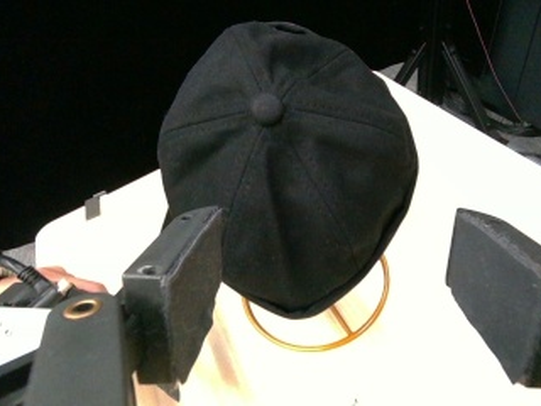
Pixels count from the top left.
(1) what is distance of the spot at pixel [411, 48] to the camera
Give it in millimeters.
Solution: About 1482mm from the camera.
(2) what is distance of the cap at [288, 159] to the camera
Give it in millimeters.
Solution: About 190mm from the camera.
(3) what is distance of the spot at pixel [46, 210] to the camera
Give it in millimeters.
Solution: About 1237mm from the camera.
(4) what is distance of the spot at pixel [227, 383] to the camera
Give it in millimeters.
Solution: About 347mm from the camera.
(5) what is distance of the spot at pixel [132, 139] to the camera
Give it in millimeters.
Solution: About 1193mm from the camera.
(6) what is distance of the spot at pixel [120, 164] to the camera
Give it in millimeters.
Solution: About 1235mm from the camera.
